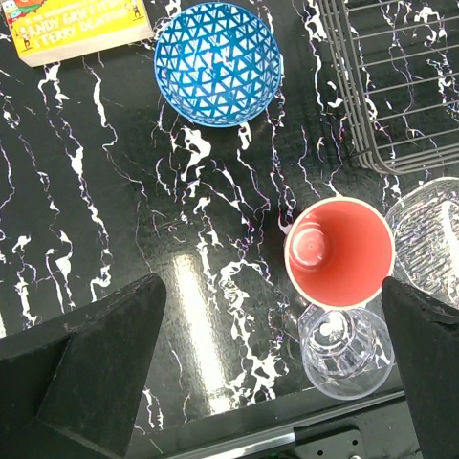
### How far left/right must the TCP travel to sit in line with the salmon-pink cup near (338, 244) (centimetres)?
6 centimetres to the right.

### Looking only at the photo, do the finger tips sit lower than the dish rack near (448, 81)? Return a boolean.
True.

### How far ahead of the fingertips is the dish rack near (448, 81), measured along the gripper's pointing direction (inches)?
About 13 inches.

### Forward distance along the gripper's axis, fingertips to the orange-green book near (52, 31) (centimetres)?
About 30 centimetres.

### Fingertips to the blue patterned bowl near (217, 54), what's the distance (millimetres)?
About 324 millimetres.

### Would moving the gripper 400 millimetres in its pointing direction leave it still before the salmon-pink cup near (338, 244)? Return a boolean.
False

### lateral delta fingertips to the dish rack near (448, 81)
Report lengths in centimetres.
20 centimetres to the right.

